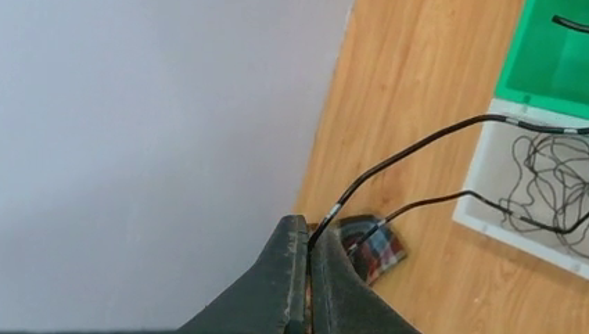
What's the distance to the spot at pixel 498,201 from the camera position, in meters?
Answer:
roughly 0.585 meters
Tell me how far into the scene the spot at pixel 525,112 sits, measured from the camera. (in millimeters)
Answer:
roughly 522 millimeters
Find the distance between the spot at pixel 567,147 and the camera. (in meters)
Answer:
roughly 0.553 meters
